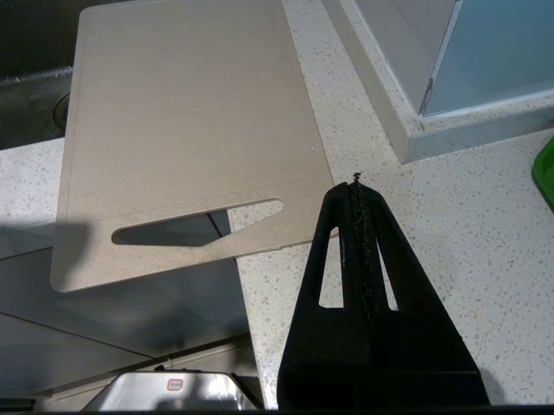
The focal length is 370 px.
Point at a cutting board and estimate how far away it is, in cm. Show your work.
Location: (193, 140)
Opposite edges: (64, 152), (310, 104)
Span in the image = sqrt((310 - 64)**2 + (152 - 104)**2) = 251 px
True span ~ 24.2 cm
Distance = focal length * true span / span in the image = 370 * 24.2 / 251 = 35.7 cm
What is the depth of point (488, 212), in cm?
31.5
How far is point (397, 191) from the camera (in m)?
0.328
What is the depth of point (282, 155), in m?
0.347
